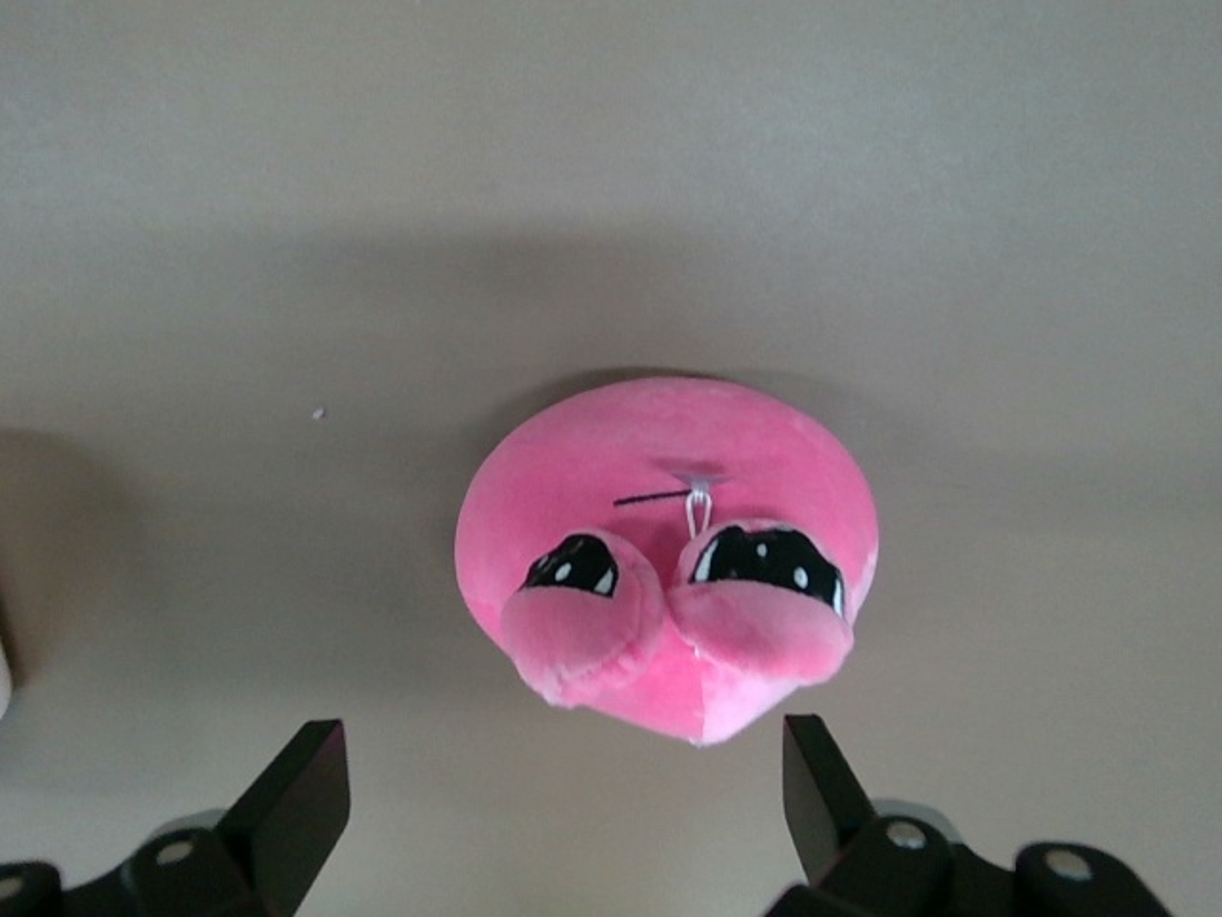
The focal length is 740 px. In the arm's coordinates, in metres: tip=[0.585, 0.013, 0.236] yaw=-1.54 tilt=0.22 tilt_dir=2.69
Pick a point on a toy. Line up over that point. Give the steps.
Toy: at (669, 554)
Where the gripper would land: (599, 592)
Gap right in the image: about 0.021 m
Gap up in the image: about -0.002 m
Image right, in the arm's axes = (cos(yaw), sin(yaw)) = (cos(-1.54), sin(-1.54)) = (0.031, -1.000)
Image up, in the arm's axes = (-sin(yaw), cos(yaw)) = (1.000, 0.031)
Move = gap right * image right + gap up * image up = 0.021 * (0.031, -1.000) + (-0.002) * (1.000, 0.031) = (-0.001, -0.021) m
New position = tip + move = (0.585, 0.013) + (-0.001, -0.021) = (0.584, -0.008) m
Distance to move = sqrt((-0.001)^2 + (-0.021)^2) = 0.021 m
Lined up already (within 0.02 m)? 0.021 >= 0.02, so no
